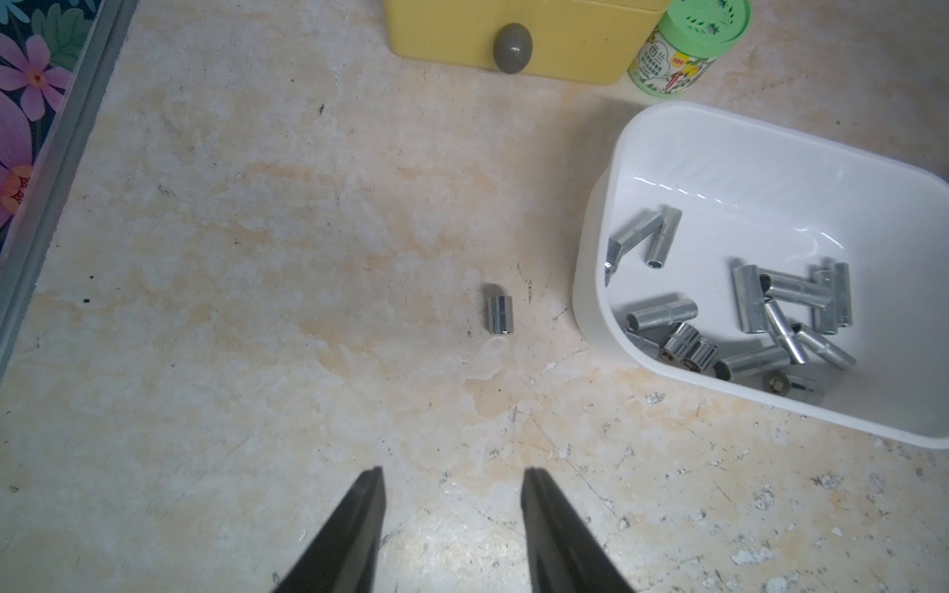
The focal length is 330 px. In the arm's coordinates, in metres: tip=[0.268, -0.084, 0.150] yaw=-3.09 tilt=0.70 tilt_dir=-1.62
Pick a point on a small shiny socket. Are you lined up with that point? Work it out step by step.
Small shiny socket: at (673, 215)
Where the gripper would land, going straight down: (445, 423)
Error right in the picture: about 0.178 m
Error up in the picture: about 0.144 m
Picture right, in the arm's axes = (cos(yaw), sin(yaw)) = (cos(-3.09), sin(-3.09)) = (-0.999, -0.052)
Picture up, in the arm's axes = (-sin(yaw), cos(yaw)) = (0.052, -0.999)
Move = error right * picture right + error up * picture up = 0.178 * (-0.999, -0.052) + 0.144 * (0.052, -0.999) = (-0.170, -0.153) m
Target = tip + move = (0.268, -0.084) + (-0.170, -0.153) = (0.098, -0.237) m
Distance to move = sqrt((-0.170)^2 + (-0.153)^2) = 0.229 m
Lined up (within 0.02 m)? 0.229 >= 0.02, so no
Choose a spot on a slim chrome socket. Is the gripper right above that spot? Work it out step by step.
Slim chrome socket: at (660, 316)
Where the gripper would land, going straight down: (445, 423)
Error right in the picture: about 0.156 m
Error up in the picture: about 0.069 m
Picture right, in the arm's axes = (cos(yaw), sin(yaw)) = (cos(-3.09), sin(-3.09)) = (-0.999, -0.052)
Picture up, in the arm's axes = (-sin(yaw), cos(yaw)) = (0.052, -0.999)
Move = error right * picture right + error up * picture up = 0.156 * (-0.999, -0.052) + 0.069 * (0.052, -0.999) = (-0.152, -0.077) m
Target = tip + move = (0.268, -0.084) + (-0.152, -0.077) = (0.116, -0.161) m
Distance to move = sqrt((-0.152)^2 + (-0.077)^2) = 0.170 m
Lined up (within 0.02 m)? 0.170 >= 0.02, so no
